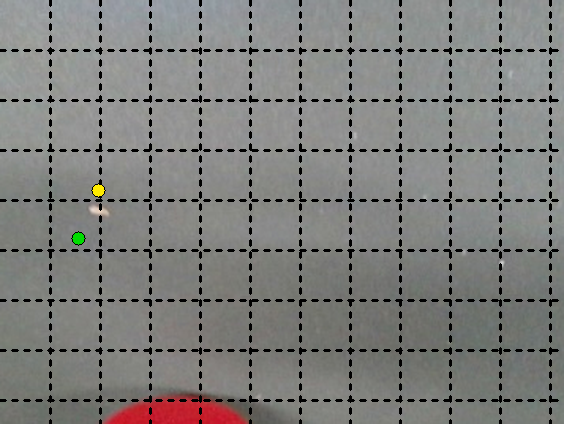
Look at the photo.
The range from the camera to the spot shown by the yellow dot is 15.6 centimetres.
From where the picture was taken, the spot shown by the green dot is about 15.7 centimetres away.
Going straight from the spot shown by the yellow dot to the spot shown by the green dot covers 1.4 centimetres.
